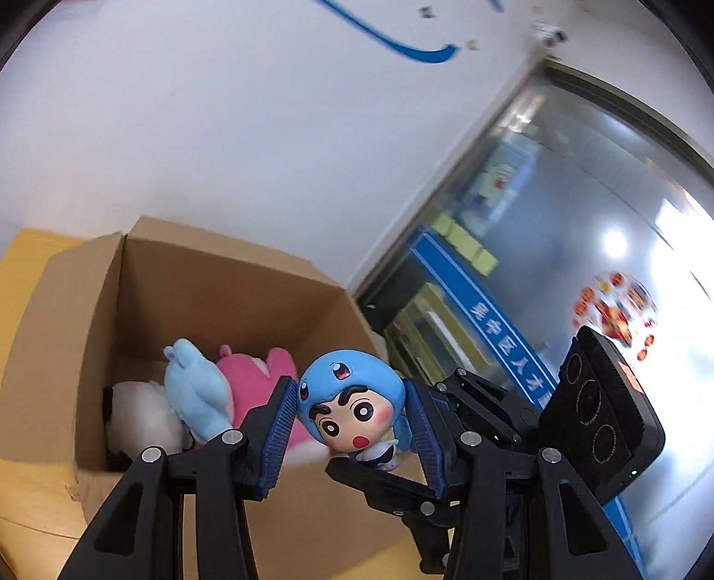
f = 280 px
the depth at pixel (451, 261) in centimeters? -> It's 99.2cm away.
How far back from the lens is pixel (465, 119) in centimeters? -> 78.5cm or so.
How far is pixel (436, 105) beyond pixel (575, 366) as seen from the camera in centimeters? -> Depth difference is 61.0cm.
